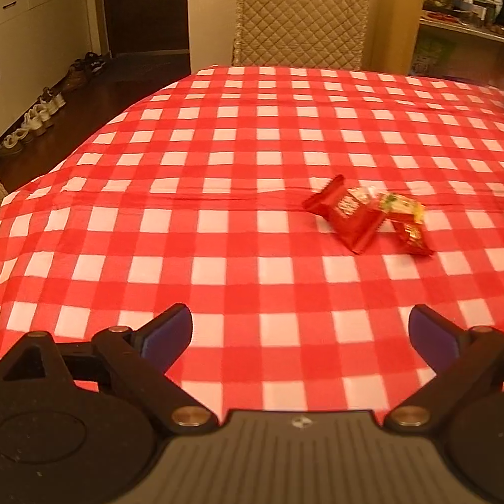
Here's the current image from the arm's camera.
**Question:** How wide do my fingers need to spread to hold the red snack packet seen at (354, 214)?
1) 3.1 centimetres 2) 1.5 centimetres 3) 12.5 centimetres 4) 6.2 centimetres
**Answer:** 4)

**Question:** Can you tell how far the red snack packet seen at (354, 214) is from the camera?
1) 56.4 centimetres 2) 167.2 centimetres 3) 97.1 centimetres 4) 32.7 centimetres
**Answer:** 4)

